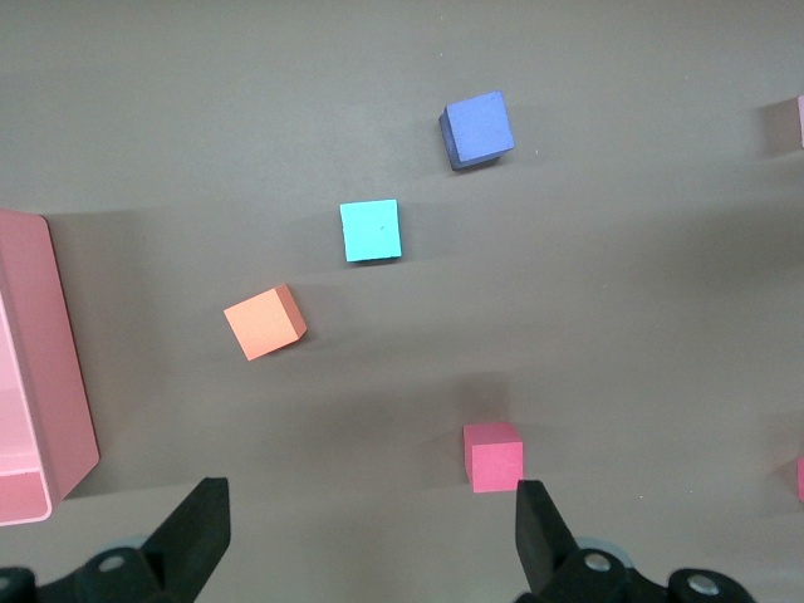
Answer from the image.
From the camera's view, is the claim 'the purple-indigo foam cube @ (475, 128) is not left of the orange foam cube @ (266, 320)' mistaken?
no

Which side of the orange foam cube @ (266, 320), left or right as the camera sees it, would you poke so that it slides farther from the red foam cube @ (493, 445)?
right

